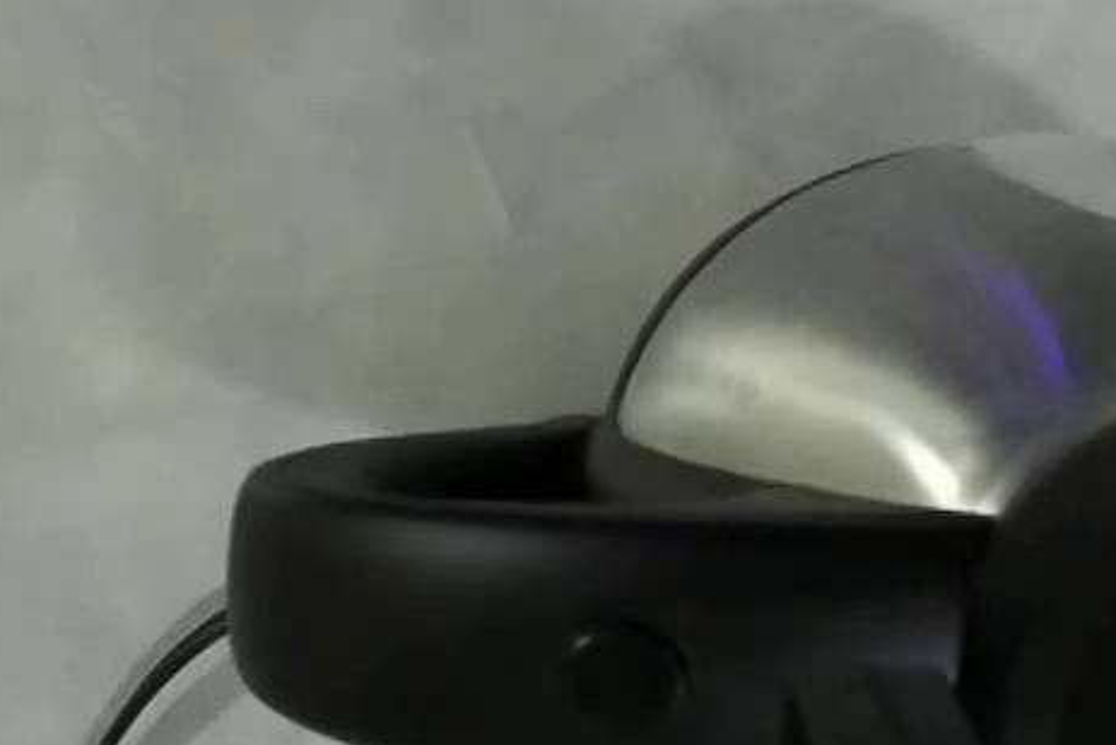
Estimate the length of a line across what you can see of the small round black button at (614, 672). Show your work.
Actual size: about 1.5 cm
Edges: (565, 672), (683, 672)
Size in the image = 683 - 565 = 118 px
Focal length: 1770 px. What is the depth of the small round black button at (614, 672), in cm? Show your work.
Depth = focal length * actual size / size in the image = 1770 * 1.5 / 118 = 22.5 cm
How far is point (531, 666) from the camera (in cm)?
22.0
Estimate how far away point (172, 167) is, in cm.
43.3
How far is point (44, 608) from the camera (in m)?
0.457
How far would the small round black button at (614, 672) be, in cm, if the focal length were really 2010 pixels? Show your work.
Depth = focal length * actual size / size in the image = 2010 * 1.5 / 118 = 25.6 cm
